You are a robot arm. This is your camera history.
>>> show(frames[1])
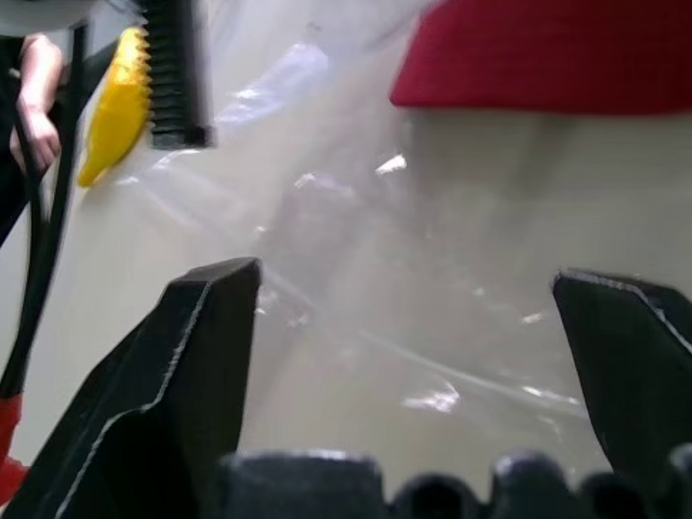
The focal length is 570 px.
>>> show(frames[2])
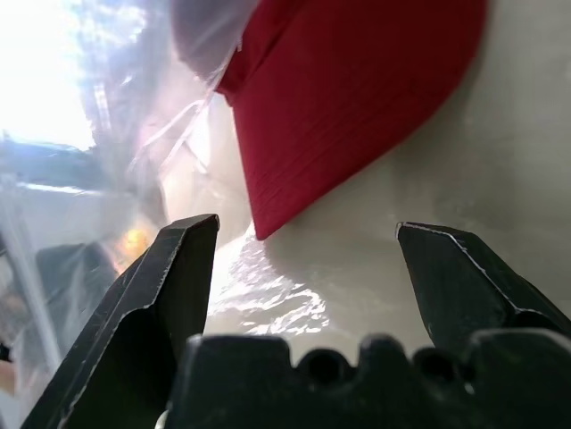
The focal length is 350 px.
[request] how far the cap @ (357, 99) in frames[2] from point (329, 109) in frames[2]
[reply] They're about 0.4 in apart.
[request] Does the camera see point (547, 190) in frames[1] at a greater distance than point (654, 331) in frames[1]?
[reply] yes
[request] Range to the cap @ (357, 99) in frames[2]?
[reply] That's 4.4 in.
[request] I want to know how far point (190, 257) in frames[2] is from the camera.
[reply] Its depth is about 3.0 in.
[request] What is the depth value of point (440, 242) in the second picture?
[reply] I'd estimate 3.1 in.
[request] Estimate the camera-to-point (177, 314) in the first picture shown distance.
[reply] 2.8 in.
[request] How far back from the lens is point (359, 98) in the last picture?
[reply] 4.4 in.
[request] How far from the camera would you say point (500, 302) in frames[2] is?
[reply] Around 2.5 in.
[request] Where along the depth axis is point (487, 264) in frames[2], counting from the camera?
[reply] Roughly 2.7 in.
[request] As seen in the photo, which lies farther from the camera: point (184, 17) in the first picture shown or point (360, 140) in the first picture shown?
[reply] Farther: point (360, 140) in the first picture shown
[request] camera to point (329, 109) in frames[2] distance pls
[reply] 4.7 in or so.
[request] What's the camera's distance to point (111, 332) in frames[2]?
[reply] Looks like 2.2 in.
